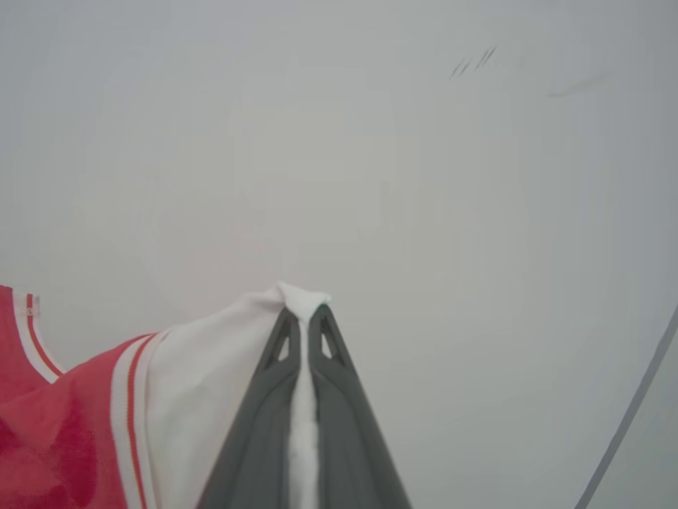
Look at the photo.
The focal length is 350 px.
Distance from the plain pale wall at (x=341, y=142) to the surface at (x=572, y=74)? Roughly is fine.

~23 cm.

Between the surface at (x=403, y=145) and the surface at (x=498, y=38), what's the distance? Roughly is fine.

~13 cm.

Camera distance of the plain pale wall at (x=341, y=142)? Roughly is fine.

~36 cm.

